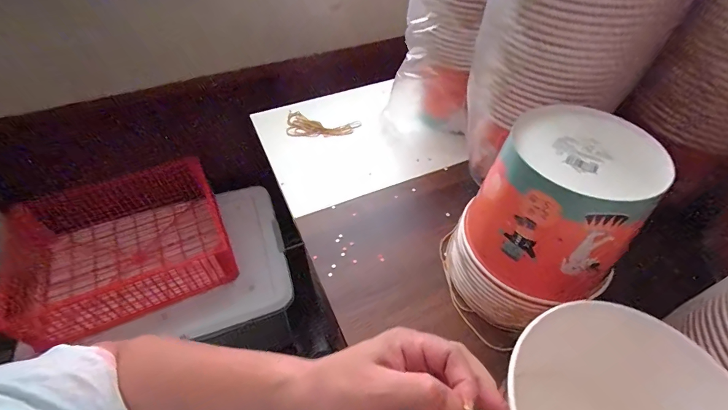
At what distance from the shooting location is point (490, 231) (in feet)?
1.161

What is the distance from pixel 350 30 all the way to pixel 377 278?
0.826 meters

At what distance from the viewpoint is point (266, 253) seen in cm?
111.2

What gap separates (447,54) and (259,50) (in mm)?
652

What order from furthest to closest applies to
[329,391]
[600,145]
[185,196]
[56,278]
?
1. [185,196]
2. [56,278]
3. [600,145]
4. [329,391]

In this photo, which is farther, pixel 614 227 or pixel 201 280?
pixel 201 280

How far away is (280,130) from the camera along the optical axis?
25.51 inches

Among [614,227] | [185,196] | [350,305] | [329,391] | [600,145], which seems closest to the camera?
[329,391]

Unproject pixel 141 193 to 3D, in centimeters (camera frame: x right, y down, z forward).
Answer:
(-62.0, -3.2, 99.6)

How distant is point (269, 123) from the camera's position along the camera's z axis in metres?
0.644

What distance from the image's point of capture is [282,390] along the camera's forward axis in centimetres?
24.8

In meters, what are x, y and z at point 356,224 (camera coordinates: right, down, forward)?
(-0.010, 0.029, 0.511)

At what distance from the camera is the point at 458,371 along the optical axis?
0.765 feet

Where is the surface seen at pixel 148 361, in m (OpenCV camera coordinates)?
(-0.176, 0.127, 0.291)

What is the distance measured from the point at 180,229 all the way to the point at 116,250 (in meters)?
0.166

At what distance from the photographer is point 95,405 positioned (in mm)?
253

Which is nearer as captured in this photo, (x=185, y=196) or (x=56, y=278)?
(x=56, y=278)

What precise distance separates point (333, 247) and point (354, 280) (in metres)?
0.057

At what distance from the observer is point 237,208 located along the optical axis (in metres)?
1.130

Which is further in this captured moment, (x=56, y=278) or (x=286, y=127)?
(x=56, y=278)

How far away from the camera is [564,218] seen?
0.294 metres

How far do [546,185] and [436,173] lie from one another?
298 mm

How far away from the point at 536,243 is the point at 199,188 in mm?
965
